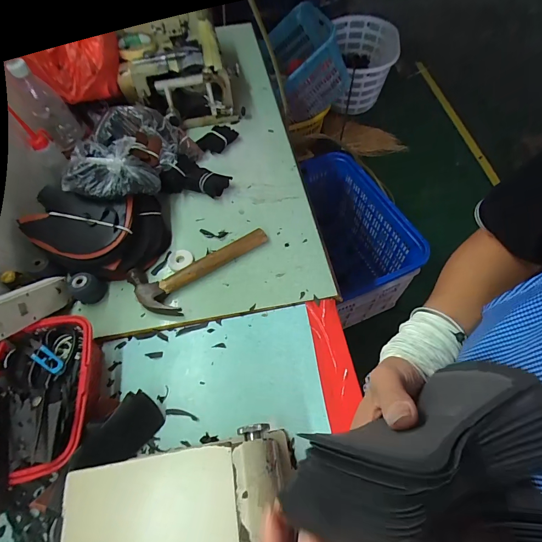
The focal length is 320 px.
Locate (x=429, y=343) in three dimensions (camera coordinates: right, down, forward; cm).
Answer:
(14.5, 6.6, 29.3)

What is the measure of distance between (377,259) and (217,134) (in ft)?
2.948

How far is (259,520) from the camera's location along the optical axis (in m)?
0.311

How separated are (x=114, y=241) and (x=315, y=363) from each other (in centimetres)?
41.8

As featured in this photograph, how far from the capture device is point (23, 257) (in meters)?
0.587

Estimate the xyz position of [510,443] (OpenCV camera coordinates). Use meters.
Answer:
(0.134, 0.097, 0.179)

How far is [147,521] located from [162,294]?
34.5 cm

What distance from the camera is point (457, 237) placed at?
5.011 feet

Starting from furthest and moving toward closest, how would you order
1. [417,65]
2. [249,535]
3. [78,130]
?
1. [417,65]
2. [78,130]
3. [249,535]

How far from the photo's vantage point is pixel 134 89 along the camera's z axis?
83.0 centimetres

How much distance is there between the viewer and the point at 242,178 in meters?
0.764

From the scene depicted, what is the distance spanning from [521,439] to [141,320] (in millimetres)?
547

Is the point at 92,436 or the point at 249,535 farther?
the point at 92,436

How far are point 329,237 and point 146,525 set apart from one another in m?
1.322

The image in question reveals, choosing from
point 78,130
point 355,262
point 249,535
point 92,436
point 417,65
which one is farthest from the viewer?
point 417,65

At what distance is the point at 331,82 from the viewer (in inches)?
68.02

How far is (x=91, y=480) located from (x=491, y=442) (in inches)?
14.64

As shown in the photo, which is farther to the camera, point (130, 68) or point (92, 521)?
point (130, 68)

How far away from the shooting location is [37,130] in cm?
69.4

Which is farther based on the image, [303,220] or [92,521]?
[303,220]

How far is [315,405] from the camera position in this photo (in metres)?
0.494

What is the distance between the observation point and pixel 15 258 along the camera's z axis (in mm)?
587

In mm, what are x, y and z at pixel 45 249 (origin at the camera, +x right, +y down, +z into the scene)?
(-410, -38, 583)
